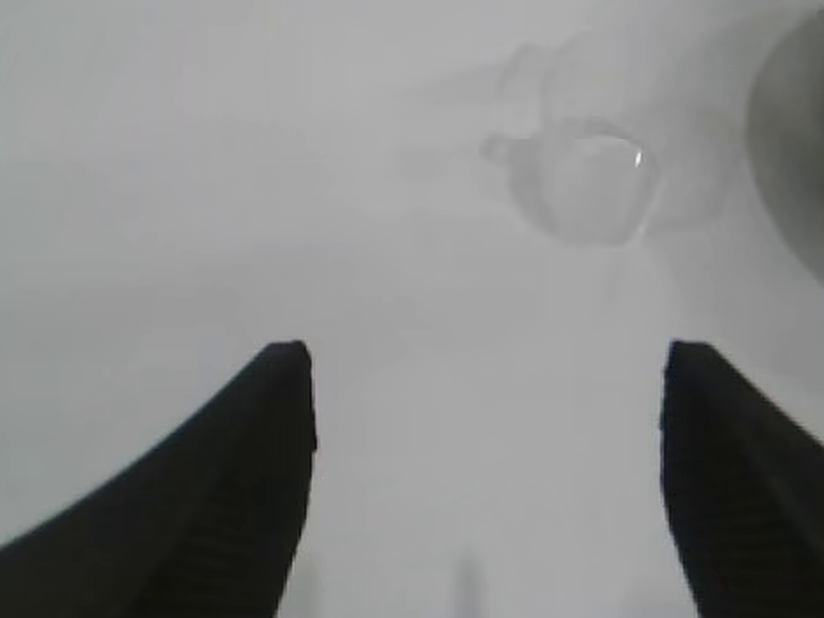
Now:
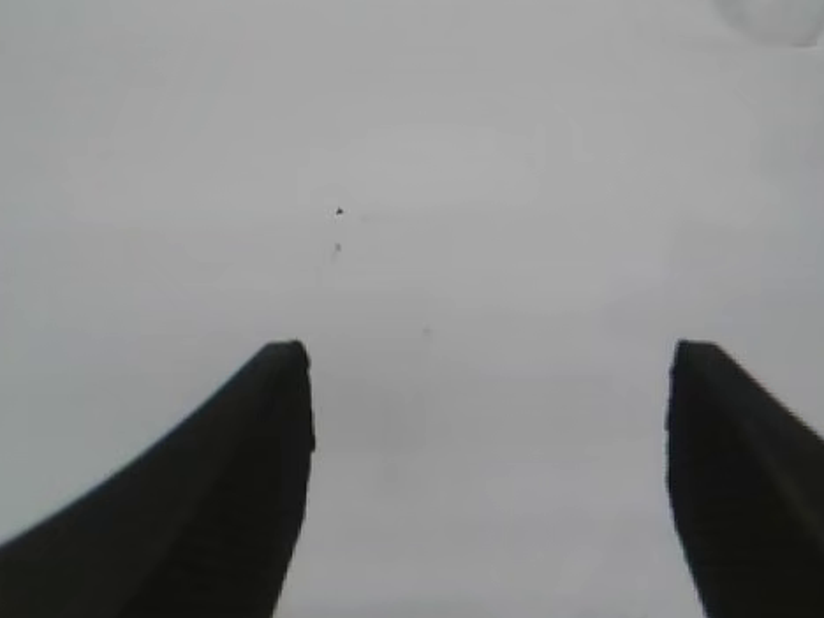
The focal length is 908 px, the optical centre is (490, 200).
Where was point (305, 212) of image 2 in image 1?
hidden
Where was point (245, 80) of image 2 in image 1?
out of view
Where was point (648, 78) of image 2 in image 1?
[445, 320]
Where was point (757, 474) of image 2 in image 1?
on the gripper
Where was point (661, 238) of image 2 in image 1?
[481, 561]
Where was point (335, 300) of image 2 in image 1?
out of view
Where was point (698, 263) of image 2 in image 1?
[527, 591]
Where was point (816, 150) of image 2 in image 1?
[646, 396]
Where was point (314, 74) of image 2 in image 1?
[17, 382]
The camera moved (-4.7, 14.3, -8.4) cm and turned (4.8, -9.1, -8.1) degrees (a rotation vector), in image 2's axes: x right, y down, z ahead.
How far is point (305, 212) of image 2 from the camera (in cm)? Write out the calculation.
In image 1: hidden, so can't triangulate
Depth ≈ 41.3 cm
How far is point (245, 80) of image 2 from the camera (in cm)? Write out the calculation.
In image 1: out of view, so can't triangulate
Depth ≈ 46.0 cm
